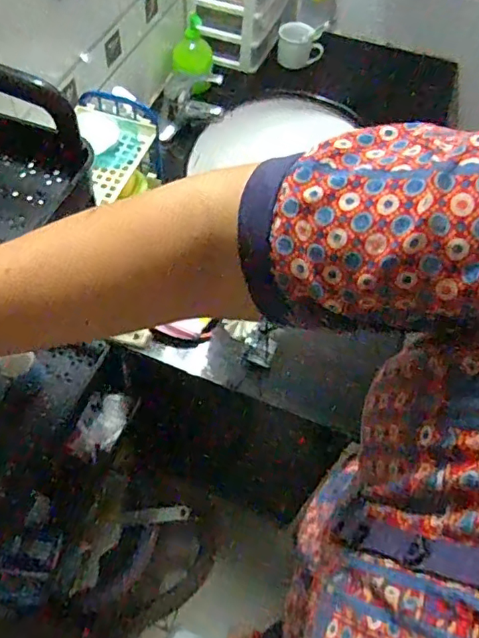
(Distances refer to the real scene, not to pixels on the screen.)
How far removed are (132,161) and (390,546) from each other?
65.1 cm

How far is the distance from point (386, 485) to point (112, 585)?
1.01m

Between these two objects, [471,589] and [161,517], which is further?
[161,517]

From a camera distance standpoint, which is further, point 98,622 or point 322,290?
point 98,622

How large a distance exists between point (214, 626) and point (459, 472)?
4.015 feet

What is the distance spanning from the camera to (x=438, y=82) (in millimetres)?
1245

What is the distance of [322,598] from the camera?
34.4 cm

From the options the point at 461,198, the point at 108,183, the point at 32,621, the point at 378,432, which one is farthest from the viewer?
the point at 32,621

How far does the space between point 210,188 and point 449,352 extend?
0.496ft

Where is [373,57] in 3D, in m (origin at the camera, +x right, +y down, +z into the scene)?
(0.331, -0.657, 1.243)

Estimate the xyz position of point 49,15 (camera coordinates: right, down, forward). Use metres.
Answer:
(-0.386, -0.620, 0.962)

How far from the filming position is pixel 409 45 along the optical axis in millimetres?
1196

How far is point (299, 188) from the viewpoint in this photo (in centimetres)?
26.0

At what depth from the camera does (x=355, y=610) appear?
0.31 m

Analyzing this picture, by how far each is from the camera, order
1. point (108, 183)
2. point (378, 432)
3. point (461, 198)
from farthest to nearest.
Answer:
point (108, 183) > point (378, 432) > point (461, 198)

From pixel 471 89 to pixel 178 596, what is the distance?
51.83 inches

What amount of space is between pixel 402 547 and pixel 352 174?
190mm

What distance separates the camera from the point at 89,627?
44.36 inches

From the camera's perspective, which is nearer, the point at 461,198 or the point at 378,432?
the point at 461,198

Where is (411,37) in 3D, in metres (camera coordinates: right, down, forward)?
(0.402, -0.670, 1.176)

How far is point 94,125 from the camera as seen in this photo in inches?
31.48

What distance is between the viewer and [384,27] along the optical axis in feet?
3.85

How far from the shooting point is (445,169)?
238 millimetres
